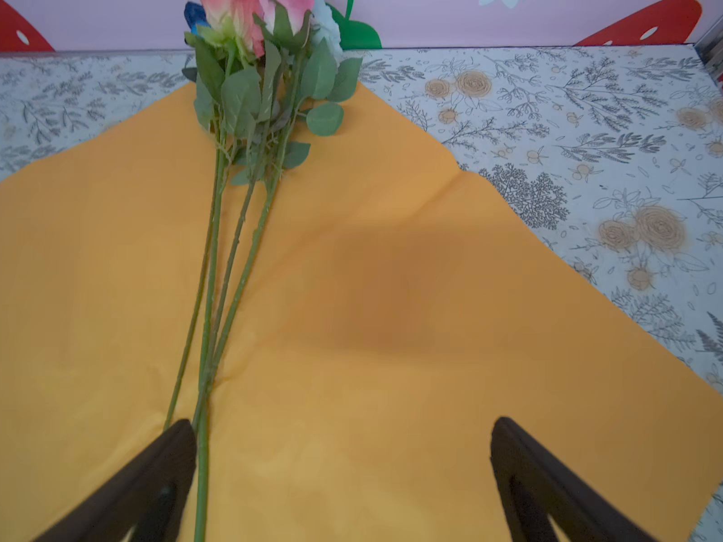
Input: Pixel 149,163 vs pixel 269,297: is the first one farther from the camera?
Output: yes
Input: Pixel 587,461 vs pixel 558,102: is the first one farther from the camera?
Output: no
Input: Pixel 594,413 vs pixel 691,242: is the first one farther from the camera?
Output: no
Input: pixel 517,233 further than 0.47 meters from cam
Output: no
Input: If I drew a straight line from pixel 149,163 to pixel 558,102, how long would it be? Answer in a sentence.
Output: It comes to 0.435 meters.
